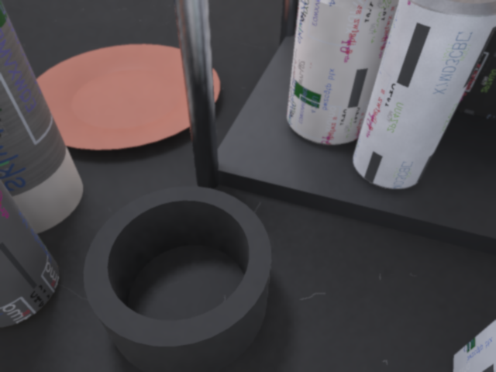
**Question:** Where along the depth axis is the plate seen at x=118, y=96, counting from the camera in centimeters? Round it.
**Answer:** 38 cm.

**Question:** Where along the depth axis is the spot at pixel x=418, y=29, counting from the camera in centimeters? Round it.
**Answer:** 20 cm.

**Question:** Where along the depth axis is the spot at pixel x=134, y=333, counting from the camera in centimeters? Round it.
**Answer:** 17 cm.

